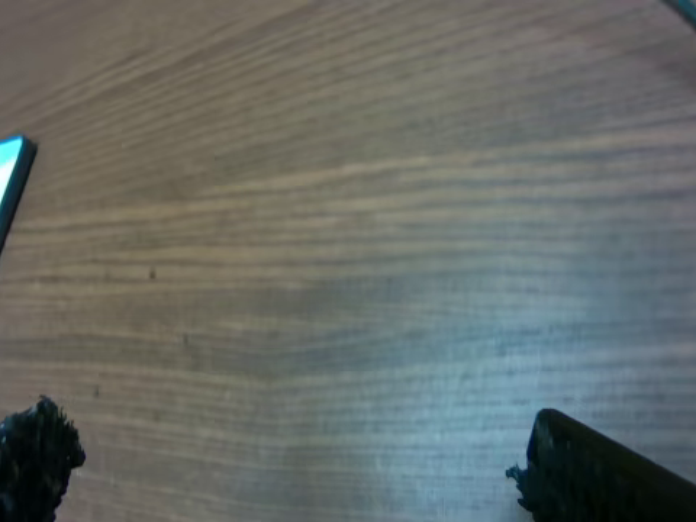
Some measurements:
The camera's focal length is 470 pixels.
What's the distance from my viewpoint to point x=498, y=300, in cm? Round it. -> 16 centimeters
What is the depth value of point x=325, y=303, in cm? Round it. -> 18 centimeters
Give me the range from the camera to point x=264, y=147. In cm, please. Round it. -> 23 centimeters
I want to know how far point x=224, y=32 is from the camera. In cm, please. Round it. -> 27 centimeters
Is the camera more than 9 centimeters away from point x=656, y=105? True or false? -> true
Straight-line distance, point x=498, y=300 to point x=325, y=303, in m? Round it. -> 0.06 meters
